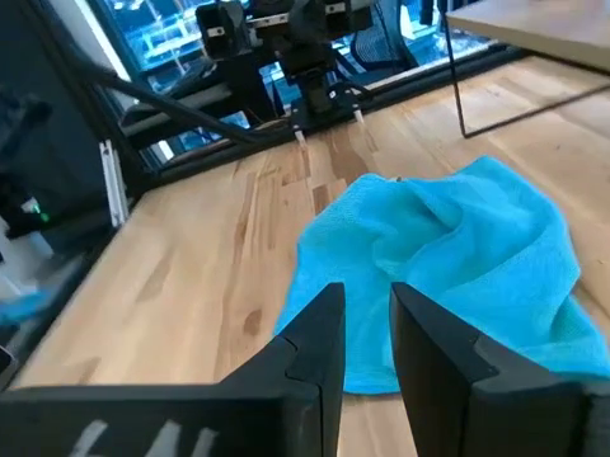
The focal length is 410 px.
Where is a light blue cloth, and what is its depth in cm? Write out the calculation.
Location: (461, 235)
Opposite edges: (292, 285), (577, 265)
Size in the image = √((577 - 292)² + (285 - 265)²) = 286 px
True size ≈ 22.1 cm
Distance from the camera = focal length · true size / size in the image = 410 · 22.1 / 286 = 31.7 cm
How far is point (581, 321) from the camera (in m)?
0.24
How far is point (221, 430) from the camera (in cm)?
3.5
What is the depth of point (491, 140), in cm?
48.7
